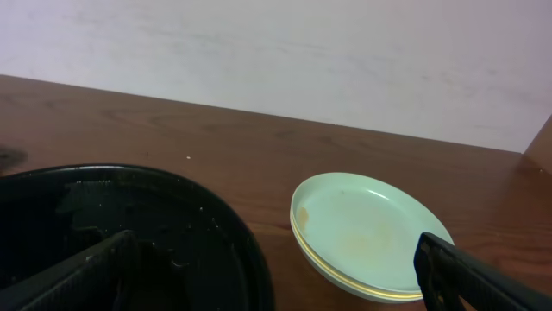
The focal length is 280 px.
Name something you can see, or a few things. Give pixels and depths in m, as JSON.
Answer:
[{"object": "plates", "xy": [366, 226], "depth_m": 0.359}, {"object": "tray", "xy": [191, 225], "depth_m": 0.324}]

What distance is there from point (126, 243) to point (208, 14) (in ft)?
1.72

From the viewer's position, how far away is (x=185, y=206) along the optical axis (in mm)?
346

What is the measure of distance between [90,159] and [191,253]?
9.48 inches

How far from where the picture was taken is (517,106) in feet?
1.84

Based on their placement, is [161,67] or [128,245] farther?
[161,67]

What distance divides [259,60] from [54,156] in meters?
0.38

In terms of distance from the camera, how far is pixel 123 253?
0.09 meters

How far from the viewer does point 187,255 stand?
0.29 metres

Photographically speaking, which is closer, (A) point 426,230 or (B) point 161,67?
(A) point 426,230

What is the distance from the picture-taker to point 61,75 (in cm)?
61.0

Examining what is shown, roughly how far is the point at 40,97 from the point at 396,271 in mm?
713

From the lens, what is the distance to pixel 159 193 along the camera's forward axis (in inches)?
14.03

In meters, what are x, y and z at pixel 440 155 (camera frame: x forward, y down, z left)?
(0.578, 0.002, -0.347)

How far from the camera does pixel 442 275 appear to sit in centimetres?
8.1

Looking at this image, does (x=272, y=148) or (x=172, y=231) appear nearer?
(x=172, y=231)

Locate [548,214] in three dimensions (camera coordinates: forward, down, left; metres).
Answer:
(0.451, 0.098, -0.447)

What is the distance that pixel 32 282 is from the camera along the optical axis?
0.06m
